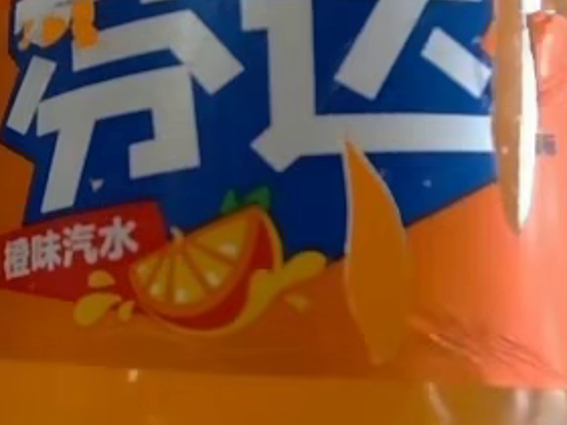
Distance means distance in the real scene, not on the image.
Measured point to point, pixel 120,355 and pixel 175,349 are 0.4 cm apart.
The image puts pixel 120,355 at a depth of 5.6 cm.
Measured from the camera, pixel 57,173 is 5.8 cm away.
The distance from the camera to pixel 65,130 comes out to 5.8 cm.
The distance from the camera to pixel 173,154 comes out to 5.6 cm.
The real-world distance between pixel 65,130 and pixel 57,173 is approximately 0.3 cm.
